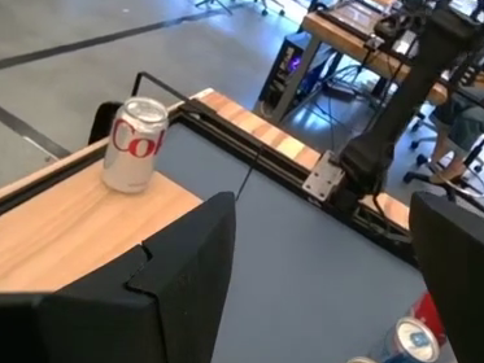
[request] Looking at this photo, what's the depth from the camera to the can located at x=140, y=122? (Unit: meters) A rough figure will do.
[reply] 0.53
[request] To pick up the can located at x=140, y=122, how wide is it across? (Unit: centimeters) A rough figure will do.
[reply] 6
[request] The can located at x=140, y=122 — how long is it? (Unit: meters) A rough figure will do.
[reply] 0.13
